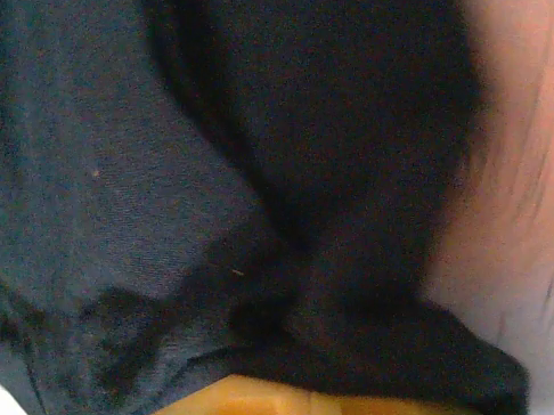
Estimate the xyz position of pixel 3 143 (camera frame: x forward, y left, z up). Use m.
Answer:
(0.132, 0.079, 0.019)

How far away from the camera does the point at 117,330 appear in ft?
0.35

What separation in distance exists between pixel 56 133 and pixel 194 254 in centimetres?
5.0

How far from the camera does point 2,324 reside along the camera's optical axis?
0.17 metres

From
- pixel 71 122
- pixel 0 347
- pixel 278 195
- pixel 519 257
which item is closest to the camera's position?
pixel 519 257

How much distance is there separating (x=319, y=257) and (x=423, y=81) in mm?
34

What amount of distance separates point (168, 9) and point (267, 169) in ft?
0.11

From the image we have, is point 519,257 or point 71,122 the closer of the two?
point 519,257

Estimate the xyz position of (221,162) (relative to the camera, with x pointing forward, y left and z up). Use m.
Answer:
(0.085, 0.010, 0.009)

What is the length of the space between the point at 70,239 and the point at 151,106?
4.6 centimetres

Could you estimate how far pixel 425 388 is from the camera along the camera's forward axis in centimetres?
6.8

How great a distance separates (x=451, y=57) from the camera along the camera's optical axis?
5.8cm

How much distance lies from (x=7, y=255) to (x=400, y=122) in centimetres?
13.1

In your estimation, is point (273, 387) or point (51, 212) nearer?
point (273, 387)

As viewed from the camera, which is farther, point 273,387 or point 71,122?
point 71,122

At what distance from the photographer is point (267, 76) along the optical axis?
0.245 ft

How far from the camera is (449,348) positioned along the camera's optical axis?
71mm

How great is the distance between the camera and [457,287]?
0.228 ft

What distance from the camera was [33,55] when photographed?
10.9 centimetres

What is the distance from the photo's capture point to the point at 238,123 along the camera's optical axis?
8.2 centimetres

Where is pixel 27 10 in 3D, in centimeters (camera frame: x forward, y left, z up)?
(10.5, 5.8, 4.6)

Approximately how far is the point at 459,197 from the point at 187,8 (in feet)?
0.19

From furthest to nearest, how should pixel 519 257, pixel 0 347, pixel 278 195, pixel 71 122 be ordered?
1. pixel 0 347
2. pixel 71 122
3. pixel 278 195
4. pixel 519 257
